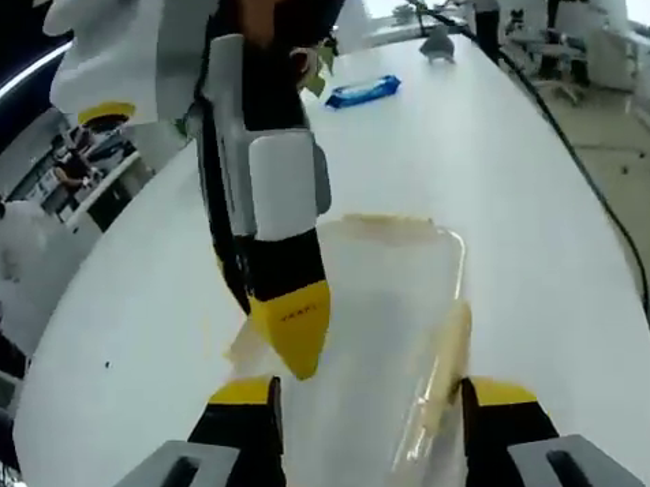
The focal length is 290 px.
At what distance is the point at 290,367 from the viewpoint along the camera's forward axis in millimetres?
105

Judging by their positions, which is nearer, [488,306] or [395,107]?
[488,306]

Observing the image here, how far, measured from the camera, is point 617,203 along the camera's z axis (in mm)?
884

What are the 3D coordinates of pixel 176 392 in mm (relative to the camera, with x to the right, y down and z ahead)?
(-155, 146, 236)

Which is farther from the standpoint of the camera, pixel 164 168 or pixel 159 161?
pixel 159 161

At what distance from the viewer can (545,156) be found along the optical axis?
0.273m

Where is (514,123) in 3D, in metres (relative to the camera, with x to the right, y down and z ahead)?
(0.283, -0.188, 0.347)

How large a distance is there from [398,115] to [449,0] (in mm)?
3170

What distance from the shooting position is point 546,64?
6.384 ft

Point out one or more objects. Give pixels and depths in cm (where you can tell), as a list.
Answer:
- blue packet [363, 92]: 59.8 cm
- clear plastic container [369, 353]
- white table [525, 229]: 21.7 cm

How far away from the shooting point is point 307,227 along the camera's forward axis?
0.084 m

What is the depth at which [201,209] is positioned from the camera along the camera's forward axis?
0.509 meters

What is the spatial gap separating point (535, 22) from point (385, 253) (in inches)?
138.16

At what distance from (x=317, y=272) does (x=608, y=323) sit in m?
0.212

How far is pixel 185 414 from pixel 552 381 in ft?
0.987

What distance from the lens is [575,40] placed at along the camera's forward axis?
4.574 feet

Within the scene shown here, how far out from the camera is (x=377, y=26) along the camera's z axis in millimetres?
3617
